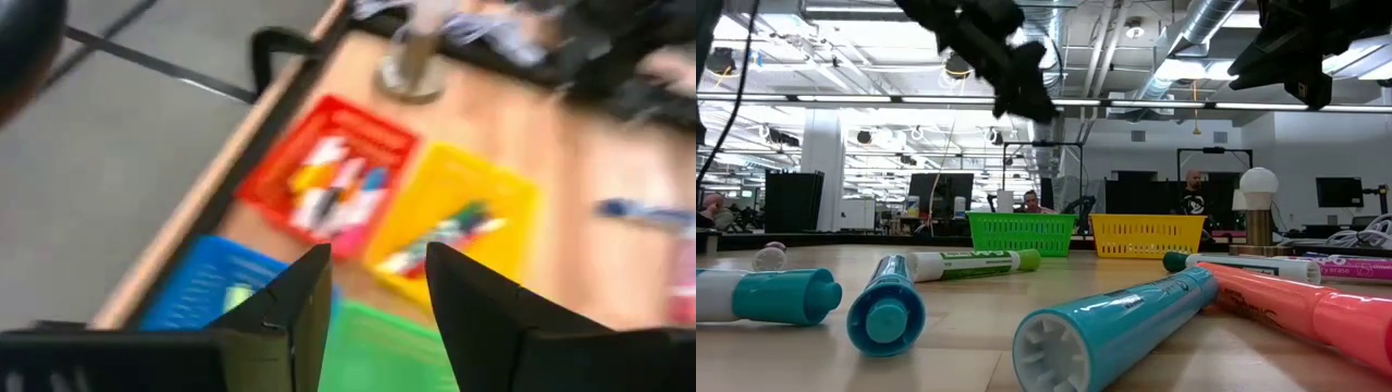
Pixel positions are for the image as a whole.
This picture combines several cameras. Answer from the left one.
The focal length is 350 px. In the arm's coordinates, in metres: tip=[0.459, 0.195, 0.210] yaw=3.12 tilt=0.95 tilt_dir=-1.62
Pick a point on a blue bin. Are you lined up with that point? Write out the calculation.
Blue bin: at (201, 289)
Going straight down, the gripper lands at: (353, 371)
Error right in the image ≈ -0.125 m
Error up in the image ≈ 0.055 m
Image right, in the arm's axes = (cos(yaw), sin(yaw)) = (cos(3.12), sin(3.12)) = (-1.000, 0.022)
Image up, in the arm's axes = (-sin(yaw), cos(yaw)) = (-0.022, -1.000)
Move = error right × image right + error up × image up = -0.125 × (-1.000, 0.022) + 0.055 × (-0.022, -1.000) = (0.124, -0.058) m
Target = tip + move = (0.459, 0.195) + (0.124, -0.058) = (0.583, 0.137) m
Distance to move = √(0.124² + (-0.058)²) = 0.137 m
Lined up (within 0.02 m)? 0.137 ≥ 0.02, so no
